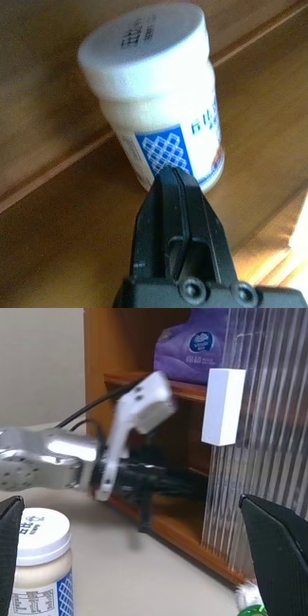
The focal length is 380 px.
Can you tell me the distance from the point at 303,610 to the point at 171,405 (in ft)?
0.826

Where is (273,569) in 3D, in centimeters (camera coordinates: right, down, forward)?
(2.8, 2.5, 9.1)

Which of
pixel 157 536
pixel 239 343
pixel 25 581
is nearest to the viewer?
pixel 25 581

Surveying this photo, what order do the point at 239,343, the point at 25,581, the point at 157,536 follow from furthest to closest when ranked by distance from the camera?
the point at 157,536
the point at 239,343
the point at 25,581

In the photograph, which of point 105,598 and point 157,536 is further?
point 157,536

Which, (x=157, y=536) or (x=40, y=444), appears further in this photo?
(x=157, y=536)

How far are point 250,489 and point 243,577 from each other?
0.081 meters

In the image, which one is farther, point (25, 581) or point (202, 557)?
point (202, 557)

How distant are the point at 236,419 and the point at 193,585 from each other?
0.510ft

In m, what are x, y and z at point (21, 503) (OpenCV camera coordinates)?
(-0.038, 0.012, 0.104)

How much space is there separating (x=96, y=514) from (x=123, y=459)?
0.132 meters

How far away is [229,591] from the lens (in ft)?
1.125

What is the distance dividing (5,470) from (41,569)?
0.379 ft

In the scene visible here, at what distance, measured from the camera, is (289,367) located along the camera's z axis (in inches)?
10.82

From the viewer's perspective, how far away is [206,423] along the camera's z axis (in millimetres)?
309

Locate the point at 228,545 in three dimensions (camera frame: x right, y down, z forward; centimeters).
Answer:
(6.5, 7.4, 33.8)

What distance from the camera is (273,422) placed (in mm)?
290

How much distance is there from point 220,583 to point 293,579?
0.944 ft

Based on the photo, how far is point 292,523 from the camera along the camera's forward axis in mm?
91

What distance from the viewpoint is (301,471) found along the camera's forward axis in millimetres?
282

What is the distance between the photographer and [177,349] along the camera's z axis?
0.399 metres

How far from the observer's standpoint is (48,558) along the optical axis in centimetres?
23.8

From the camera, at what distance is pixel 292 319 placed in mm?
268
